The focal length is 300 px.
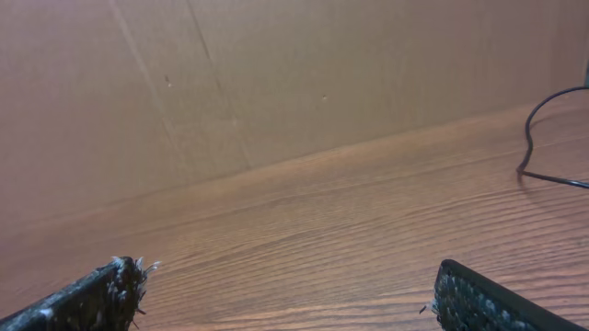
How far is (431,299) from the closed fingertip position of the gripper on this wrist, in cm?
24.0

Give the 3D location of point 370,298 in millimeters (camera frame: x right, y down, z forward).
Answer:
(78, 133, 294)

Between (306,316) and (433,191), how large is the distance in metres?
0.24

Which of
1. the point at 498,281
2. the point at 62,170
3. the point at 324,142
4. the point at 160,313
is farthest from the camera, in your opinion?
the point at 62,170

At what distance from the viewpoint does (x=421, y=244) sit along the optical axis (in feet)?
1.10

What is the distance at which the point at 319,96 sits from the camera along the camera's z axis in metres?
0.59

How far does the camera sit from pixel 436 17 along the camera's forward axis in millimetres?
520

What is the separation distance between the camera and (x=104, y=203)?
72.9 cm

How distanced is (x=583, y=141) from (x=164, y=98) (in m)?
0.71

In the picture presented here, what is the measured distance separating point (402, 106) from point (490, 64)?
0.17 metres

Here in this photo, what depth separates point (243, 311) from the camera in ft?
1.06

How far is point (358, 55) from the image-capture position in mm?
555

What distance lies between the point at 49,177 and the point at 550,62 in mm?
1089

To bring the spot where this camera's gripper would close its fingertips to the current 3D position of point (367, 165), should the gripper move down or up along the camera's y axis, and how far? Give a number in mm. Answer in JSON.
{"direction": "up", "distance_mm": 31}

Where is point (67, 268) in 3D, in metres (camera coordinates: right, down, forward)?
(-0.388, 0.180, 0.511)

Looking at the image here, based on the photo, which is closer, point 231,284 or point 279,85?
point 231,284

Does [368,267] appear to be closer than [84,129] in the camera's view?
Yes

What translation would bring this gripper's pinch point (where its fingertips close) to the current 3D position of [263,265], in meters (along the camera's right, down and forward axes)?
(-0.035, 0.094, 0.284)

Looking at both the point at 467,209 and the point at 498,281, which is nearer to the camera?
the point at 498,281

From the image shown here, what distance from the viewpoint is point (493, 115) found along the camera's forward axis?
561 mm

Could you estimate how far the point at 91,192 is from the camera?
0.72 m

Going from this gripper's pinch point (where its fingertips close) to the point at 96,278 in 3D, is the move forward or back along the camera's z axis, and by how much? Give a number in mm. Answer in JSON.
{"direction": "back", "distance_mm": 20}

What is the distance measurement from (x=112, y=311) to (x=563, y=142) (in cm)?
56.6

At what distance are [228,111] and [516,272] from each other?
524 millimetres

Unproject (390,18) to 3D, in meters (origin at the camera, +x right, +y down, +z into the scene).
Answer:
(0.175, -0.257, 0.526)

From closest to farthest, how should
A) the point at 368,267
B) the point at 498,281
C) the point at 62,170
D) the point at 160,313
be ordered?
the point at 498,281 < the point at 368,267 < the point at 160,313 < the point at 62,170

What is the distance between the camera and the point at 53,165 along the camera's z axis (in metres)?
0.69
